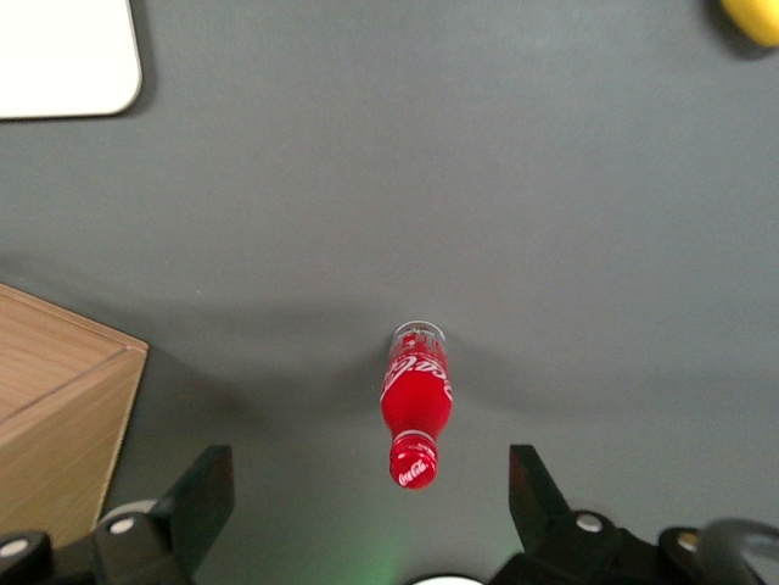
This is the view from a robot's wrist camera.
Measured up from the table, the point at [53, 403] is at 5 inches.
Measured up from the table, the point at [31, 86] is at 0 inches.
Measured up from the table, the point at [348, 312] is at 0 inches.
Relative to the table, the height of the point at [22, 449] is 6 inches.
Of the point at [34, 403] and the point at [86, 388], the point at [34, 403] is higher.
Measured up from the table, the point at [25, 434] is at 6 inches.
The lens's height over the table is 16 inches.
